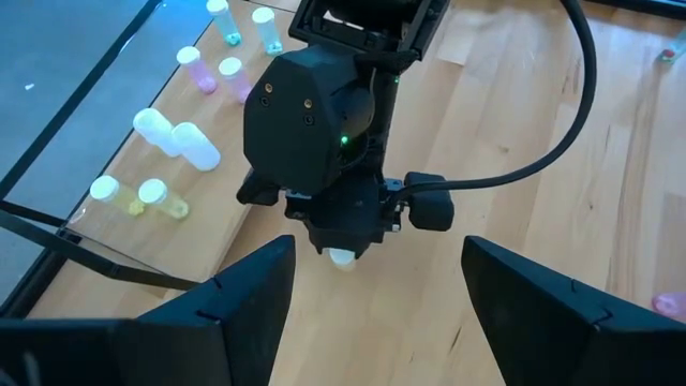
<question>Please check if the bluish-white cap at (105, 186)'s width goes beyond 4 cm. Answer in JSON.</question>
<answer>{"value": false}</answer>
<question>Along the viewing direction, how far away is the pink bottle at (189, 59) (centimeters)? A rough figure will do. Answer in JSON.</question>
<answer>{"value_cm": 42}</answer>
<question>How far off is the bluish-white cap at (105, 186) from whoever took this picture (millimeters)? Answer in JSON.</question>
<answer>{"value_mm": 363}</answer>
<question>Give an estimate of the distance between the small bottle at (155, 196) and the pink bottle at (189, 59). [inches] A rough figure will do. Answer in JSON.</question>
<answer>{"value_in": 7}</answer>
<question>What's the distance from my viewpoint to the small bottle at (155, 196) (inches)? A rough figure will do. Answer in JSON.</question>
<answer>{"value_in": 14}</answer>
